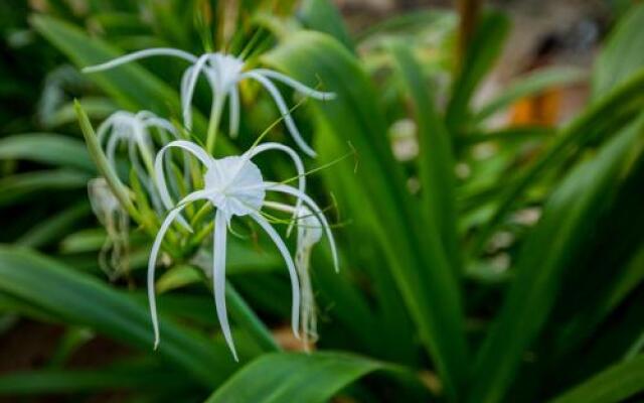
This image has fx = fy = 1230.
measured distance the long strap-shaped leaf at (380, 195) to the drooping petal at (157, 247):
34 cm
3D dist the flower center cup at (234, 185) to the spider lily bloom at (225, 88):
15 cm
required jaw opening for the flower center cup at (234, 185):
3 cm
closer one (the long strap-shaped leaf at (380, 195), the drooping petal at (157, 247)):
the drooping petal
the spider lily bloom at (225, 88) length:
15 cm
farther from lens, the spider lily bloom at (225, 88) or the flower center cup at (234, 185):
the spider lily bloom
